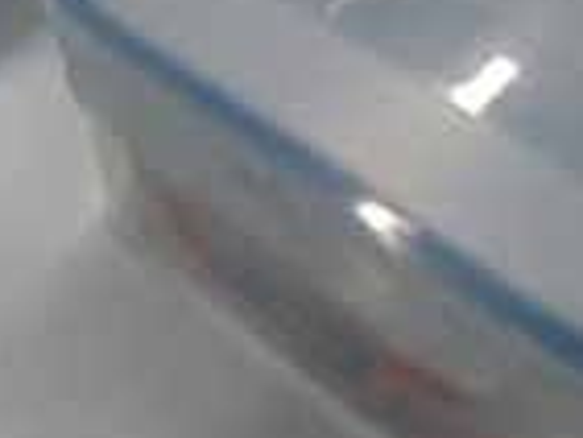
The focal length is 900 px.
Is it more than 200 mm from the camera to the spot at 452,97? (Y/N)

N.

Would you say the spot at 31,245 lies more than 430 mm from where the camera is? (Y/N)

N.

Find the distance between the spot at 324,382 and the camera. No need to be exact.

183 mm from the camera.

